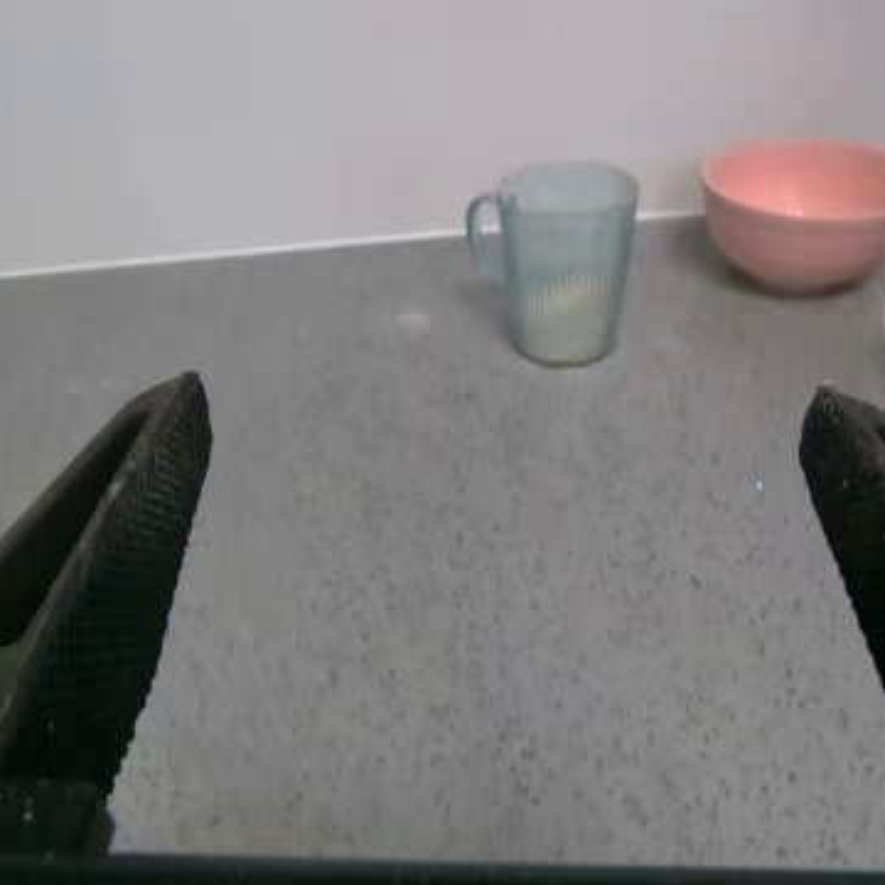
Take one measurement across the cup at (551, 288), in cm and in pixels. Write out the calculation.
Physical size: about 13.0 cm
Edge pixels: (551, 163), (551, 365)
Apparent size = 365 - 163 = 202 px
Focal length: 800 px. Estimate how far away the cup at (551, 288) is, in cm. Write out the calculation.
Depth = focal length * physical size / apparent size = 800 * 13.0 / 202 = 51.5 cm
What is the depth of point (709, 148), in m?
0.65
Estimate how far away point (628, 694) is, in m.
0.33
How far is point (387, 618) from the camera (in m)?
0.37
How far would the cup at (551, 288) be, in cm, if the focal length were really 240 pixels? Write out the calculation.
Depth = focal length * physical size / apparent size = 240 * 13.0 / 202 = 15.4 cm
